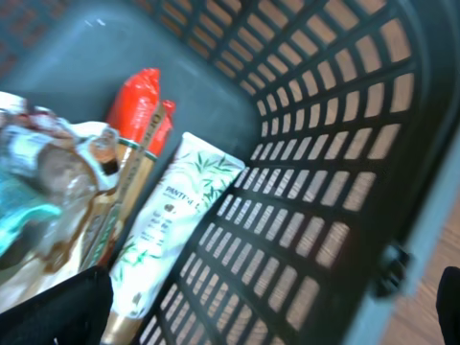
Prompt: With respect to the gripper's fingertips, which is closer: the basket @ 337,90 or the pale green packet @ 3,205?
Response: basket

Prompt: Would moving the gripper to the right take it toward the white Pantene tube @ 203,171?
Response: no

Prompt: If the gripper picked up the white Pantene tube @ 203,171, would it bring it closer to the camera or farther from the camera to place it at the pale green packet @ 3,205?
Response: closer

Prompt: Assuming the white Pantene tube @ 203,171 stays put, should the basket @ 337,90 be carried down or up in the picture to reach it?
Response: down

